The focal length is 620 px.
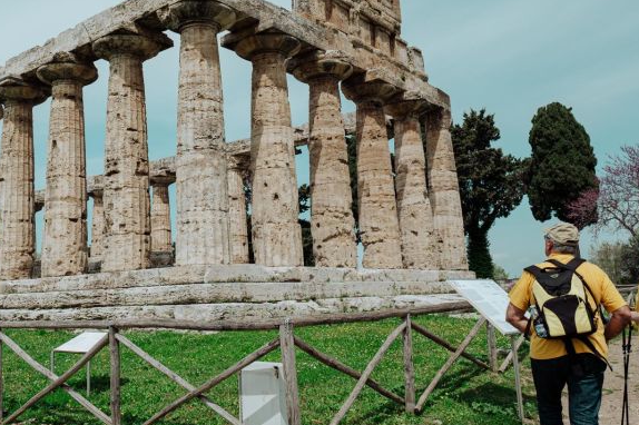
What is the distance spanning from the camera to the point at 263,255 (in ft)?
50.8

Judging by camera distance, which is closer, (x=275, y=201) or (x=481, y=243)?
(x=275, y=201)

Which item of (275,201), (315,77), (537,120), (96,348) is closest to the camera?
(96,348)

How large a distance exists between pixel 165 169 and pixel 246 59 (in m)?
13.1

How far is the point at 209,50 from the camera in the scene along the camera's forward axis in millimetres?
14825

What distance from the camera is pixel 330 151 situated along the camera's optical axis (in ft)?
59.0

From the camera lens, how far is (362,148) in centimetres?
2009

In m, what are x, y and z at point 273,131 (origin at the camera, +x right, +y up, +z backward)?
(-1.21, 2.10, -15.99)

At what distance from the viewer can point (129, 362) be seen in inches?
394

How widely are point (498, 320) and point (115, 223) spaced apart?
11143 mm

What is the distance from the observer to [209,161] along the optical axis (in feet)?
46.9

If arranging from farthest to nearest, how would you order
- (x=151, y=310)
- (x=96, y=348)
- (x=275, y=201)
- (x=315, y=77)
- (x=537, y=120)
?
(x=537, y=120) → (x=315, y=77) → (x=275, y=201) → (x=151, y=310) → (x=96, y=348)

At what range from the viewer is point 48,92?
19213mm

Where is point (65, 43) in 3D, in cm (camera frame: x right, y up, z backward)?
(-729, 485, -1687)

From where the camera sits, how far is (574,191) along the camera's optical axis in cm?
3884

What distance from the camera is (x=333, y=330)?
1271cm

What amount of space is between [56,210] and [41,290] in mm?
2356

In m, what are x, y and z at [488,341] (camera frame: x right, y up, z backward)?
(2.33, -1.79, -9.29)

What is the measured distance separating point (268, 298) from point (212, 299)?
52.6 inches

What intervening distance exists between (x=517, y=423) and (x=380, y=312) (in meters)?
1.90

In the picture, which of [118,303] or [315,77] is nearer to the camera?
[118,303]

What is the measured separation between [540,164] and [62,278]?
104ft
